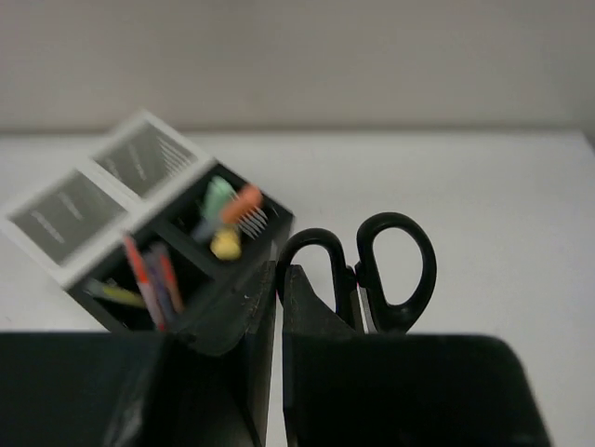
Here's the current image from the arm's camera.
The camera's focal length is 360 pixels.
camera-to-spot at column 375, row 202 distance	546 millimetres
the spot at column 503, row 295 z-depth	490 millimetres
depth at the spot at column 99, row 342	34 millimetres
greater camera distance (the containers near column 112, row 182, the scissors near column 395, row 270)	the scissors
